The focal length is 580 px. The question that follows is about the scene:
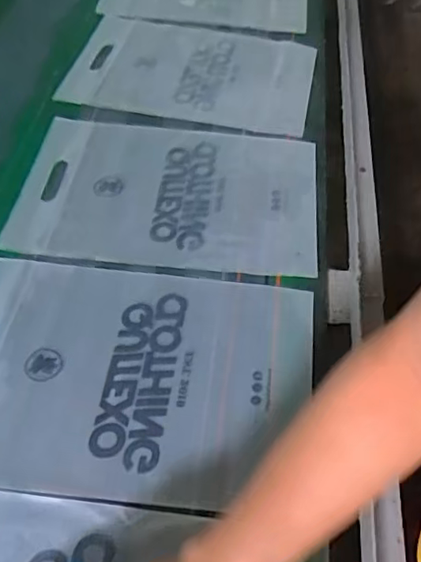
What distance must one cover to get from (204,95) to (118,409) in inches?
19.99

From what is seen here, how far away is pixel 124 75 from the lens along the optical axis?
34.41 inches

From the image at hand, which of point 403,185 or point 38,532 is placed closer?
point 38,532

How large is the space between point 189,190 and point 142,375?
10.39 inches

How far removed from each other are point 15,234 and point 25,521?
32.4 cm

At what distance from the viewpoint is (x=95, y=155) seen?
2.537ft

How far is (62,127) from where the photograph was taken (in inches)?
32.06

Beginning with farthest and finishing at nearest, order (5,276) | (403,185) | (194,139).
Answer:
(403,185)
(194,139)
(5,276)

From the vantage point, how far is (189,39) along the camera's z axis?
94.6 centimetres

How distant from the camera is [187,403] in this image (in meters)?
0.569

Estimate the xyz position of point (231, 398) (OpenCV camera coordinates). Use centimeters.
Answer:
(2.1, 11.6, 57.1)

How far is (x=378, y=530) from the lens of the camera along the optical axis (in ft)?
1.602

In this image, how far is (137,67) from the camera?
882mm

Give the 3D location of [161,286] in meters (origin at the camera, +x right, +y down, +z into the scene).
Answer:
(-0.053, 0.006, 0.649)

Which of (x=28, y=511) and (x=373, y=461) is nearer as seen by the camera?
(x=373, y=461)

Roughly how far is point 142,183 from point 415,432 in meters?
0.485

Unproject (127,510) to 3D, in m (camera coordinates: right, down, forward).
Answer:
(-0.070, 0.196, 0.502)

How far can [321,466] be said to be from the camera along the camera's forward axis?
1.298 feet

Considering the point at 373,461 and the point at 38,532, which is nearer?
the point at 373,461

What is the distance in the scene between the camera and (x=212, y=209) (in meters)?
0.717

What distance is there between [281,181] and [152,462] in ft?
1.302

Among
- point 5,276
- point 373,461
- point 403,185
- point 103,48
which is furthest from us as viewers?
point 403,185

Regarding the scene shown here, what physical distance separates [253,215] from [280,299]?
0.418ft
